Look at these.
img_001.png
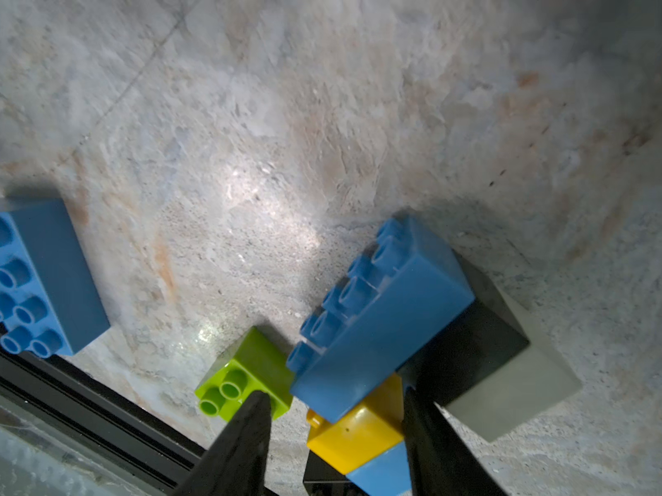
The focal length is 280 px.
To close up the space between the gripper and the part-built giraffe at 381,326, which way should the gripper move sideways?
Right
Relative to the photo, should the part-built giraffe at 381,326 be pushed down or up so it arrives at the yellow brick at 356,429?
Down
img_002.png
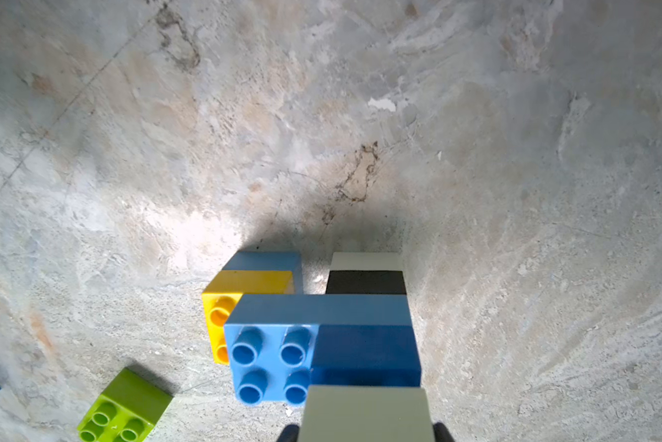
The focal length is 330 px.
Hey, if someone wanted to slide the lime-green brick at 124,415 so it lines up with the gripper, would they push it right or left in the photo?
Right
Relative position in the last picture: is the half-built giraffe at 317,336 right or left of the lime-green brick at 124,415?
Right
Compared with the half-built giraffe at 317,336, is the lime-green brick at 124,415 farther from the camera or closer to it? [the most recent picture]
Farther
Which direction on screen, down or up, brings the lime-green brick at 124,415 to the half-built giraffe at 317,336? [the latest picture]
Up
